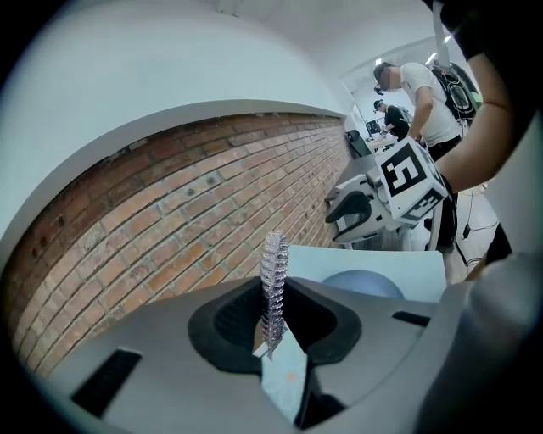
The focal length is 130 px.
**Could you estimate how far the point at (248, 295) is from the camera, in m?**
Maybe 0.076 m.

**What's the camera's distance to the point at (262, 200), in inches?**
About 23.1 in from the camera.

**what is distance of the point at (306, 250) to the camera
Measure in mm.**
561 mm, roughly.

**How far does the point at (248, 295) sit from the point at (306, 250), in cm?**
Close to 52.6 cm.

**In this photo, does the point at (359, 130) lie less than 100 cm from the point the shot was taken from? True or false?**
False.

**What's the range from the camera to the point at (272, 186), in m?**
It's about 0.634 m away.

